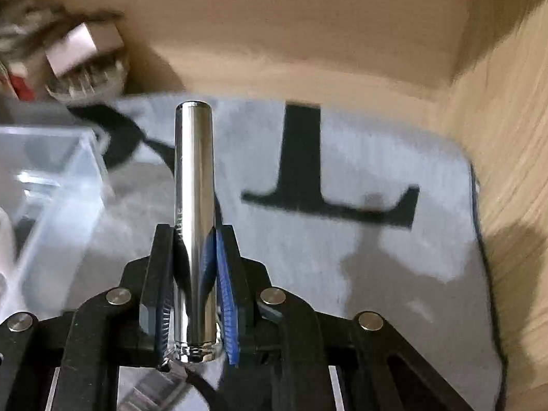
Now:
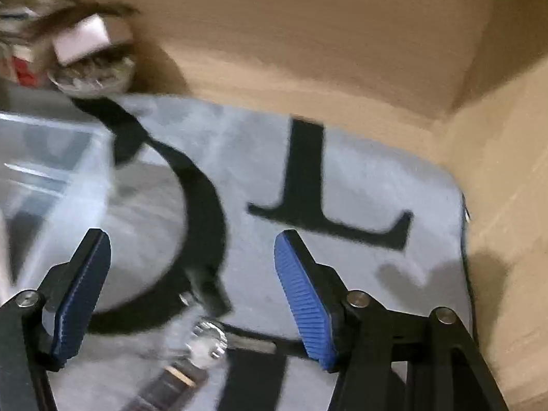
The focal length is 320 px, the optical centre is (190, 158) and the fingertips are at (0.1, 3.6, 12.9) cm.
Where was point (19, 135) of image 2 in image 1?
[20, 146]
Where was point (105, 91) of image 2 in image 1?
[99, 97]
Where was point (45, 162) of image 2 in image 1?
[46, 169]
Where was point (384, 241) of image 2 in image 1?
[389, 219]
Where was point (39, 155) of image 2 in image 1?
[39, 163]
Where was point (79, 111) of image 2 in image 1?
[76, 119]
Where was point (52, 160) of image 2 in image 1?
[53, 167]
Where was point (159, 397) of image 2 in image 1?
[154, 389]
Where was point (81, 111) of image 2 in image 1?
[79, 118]
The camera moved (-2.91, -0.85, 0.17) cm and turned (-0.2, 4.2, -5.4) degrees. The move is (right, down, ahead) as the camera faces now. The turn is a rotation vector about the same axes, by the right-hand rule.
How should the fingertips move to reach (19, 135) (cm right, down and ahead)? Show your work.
Same point in image 1: (20, 146)
Lens distortion: too large to triangulate
Depth ≈ 24.8 cm
Right of the camera ≈ -14.8 cm
Down from the camera ≈ -2.0 cm
From the fingertips = (right, down, depth) − fingertips = (-14.8, -2.0, 24.8) − (0.1, 3.6, 12.9) = (-14.9, -5.6, 11.9) cm
Between the fingers? no
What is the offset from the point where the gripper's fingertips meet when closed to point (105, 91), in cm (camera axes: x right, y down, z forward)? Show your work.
Same point in image 1: (99, 97)
Lens distortion: small
With the camera's turn undone = (99, 97) rotated by (0.2, -4.2, 5.4) degrees = (79, 85)
Disparity in x = 79 − 105 = -26 px
Pixels from centre = 79 − 190 = -111 px
Depth = (focal length × move right − pixels from centre × move ahead) / disparity = (320 × (-2.91) − (-111) × 0.17) / (-26) = (-931.2 − (-18.87)) / (-26) = -912.33 / (-26) = 35.1 cm
Right of the camera ≈ -9.8 cm
Down from the camera ≈ -7.6 cm
From the fingertips = (right, down, depth) − fingertips = (-9.8, -7.6, 35.1) − (0.1, 3.6, 12.9) = (-9.9, -11.2, 22.2) cm
Between the fingers? no
